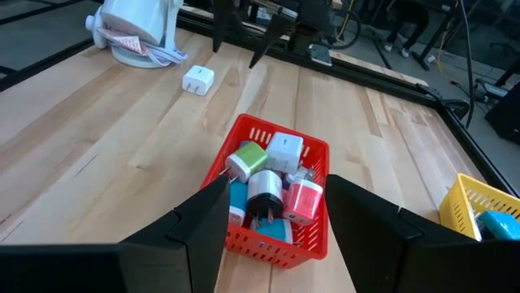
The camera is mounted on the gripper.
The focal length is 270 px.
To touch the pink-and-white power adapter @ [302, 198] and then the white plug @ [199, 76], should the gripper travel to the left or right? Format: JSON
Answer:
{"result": "left"}
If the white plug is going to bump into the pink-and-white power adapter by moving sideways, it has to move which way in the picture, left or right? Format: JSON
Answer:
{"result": "right"}
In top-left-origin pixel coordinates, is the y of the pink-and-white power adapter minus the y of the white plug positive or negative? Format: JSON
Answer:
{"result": "positive"}
